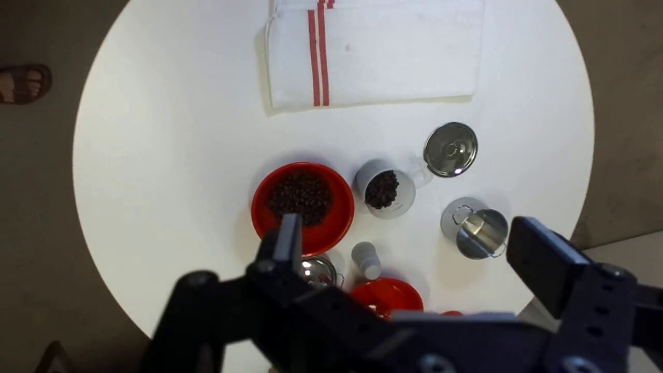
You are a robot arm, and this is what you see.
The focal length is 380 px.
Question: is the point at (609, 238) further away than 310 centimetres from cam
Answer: nope

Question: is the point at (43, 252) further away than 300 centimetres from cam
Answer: nope

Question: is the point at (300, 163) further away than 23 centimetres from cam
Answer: yep

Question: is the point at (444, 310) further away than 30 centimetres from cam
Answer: yep

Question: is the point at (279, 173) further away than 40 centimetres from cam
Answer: yep

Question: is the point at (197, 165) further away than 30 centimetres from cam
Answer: yep

